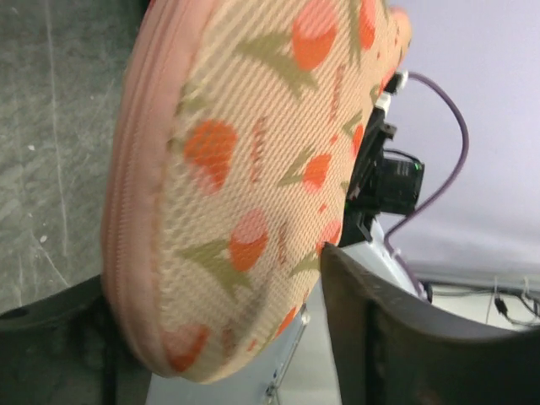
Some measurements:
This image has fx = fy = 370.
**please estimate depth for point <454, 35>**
about 612 mm

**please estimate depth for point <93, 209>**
about 430 mm

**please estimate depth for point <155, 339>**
about 89 mm

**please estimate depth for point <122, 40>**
about 463 mm

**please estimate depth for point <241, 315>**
about 118 mm

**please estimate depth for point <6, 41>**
about 336 mm

